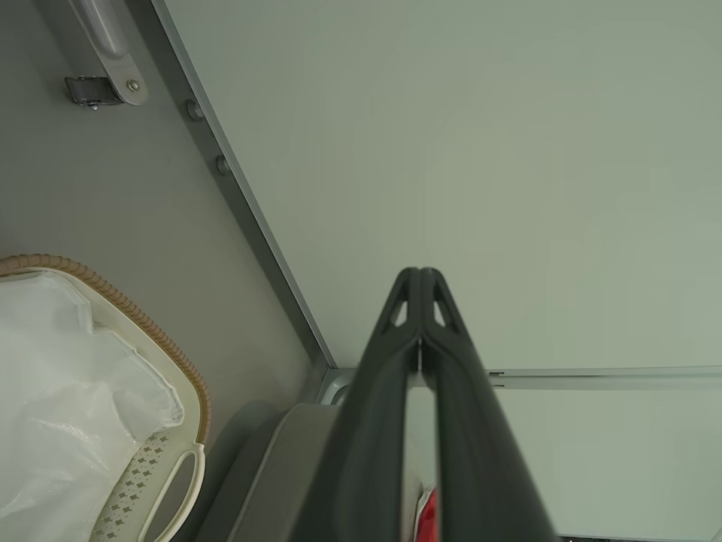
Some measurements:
How far does the camera sit from the point at 237,311, in cm? A rough figure will do. Answer in JSON.
Answer:
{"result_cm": 74}
In the actual world, the point at 97,522 is how far from the point at 22,348, in cm? A rough figure will do. Answer in JSON.
Answer:
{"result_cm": 21}
Judging from the image, how far is the point at 37,428 from the point at 237,311, in cm? A rough figure will do. Answer in JSON.
Answer:
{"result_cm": 37}
What's the camera depth reading for the point at 37,428, in cm? A rough figure will do. Answer in JSON.
Answer:
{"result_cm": 39}
